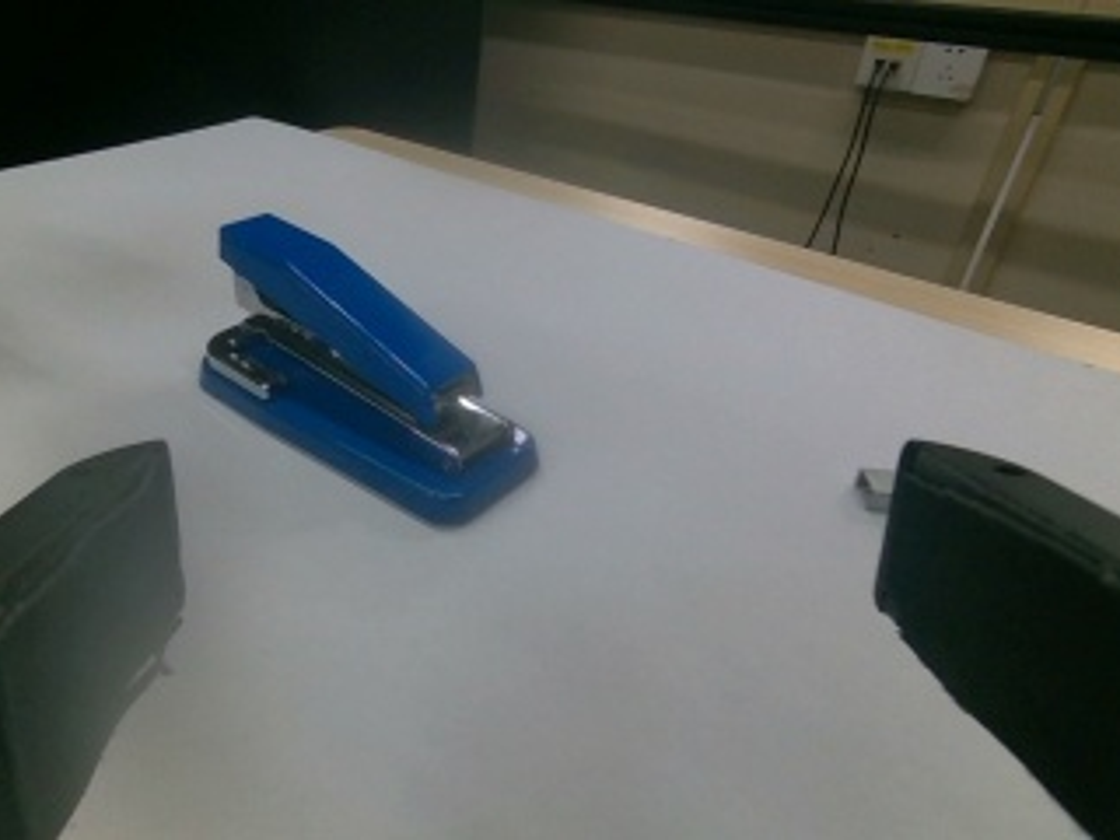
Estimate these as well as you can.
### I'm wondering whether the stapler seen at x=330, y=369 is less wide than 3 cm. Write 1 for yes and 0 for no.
0

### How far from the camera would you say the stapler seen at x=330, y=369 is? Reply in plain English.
The distance between the camera and the stapler seen at x=330, y=369 comes out to 26.1 cm.

